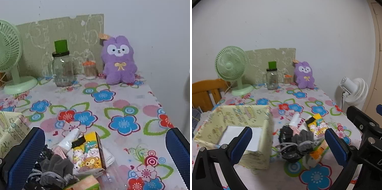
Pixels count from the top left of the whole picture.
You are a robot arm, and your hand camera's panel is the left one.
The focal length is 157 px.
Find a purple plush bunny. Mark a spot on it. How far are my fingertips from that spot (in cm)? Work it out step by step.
Where the fingertips would meet: pixel (106, 128), depth ≈ 12.9 cm
Purple plush bunny: pixel (119, 61), depth ≈ 61.9 cm
Forward = object depth − fingertip depth = 61.9 − 12.9 = 49.0 cm
Right of the fingertips ≈ 5.6 cm
Down from the fingertips ≈ -13.2 cm
Total distance = √(forward² + right² + down²) = √(49.0² + 5.6² + (-13.2)²) = 51.1 cm
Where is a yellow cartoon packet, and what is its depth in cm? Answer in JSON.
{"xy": [88, 153], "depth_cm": 23.6}
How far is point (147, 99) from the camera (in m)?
0.505
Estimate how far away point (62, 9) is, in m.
0.645
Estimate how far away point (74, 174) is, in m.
0.215
